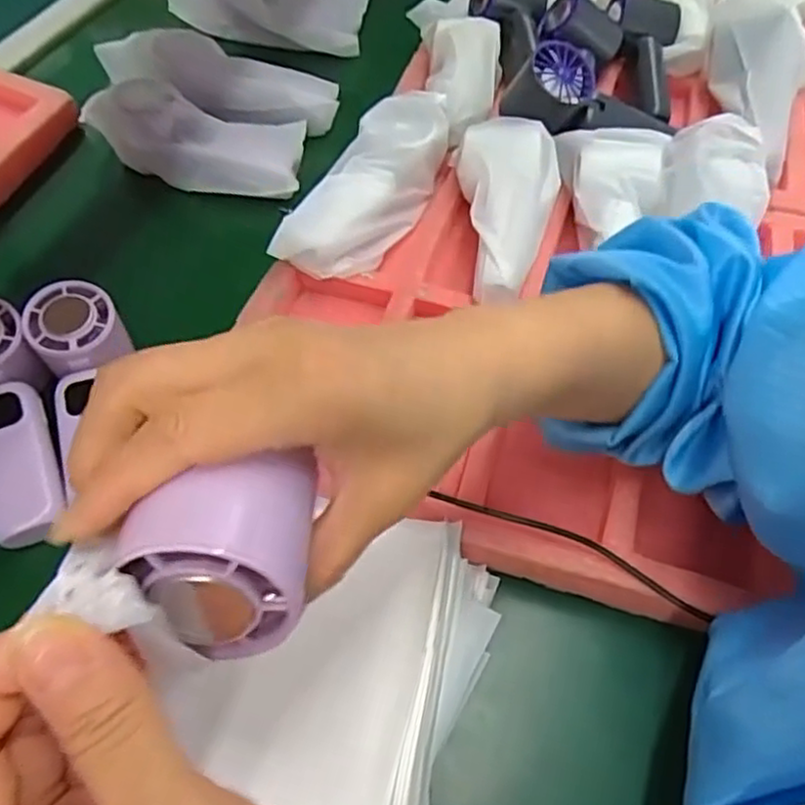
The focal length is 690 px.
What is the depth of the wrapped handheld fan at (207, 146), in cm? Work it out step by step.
Endpoints: (81, 110), (298, 169)
Actual span: about 18.4 cm
Apparent span = sqrt((298 - 81)^2 + (169 - 110)^2) = 225 px
Depth = focal length * actual span / apparent span = 690 * 18.4 / 225 = 56.4 cm
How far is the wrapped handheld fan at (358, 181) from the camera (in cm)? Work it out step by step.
Endpoints: (443, 95), (304, 273)
Actual span: about 16.3 cm
Apparent span = sqrt((443 - 304)^2 + (273 - 95)^2) = 226 px
Depth = focal length * actual span / apparent span = 690 * 16.3 / 226 = 49.8 cm
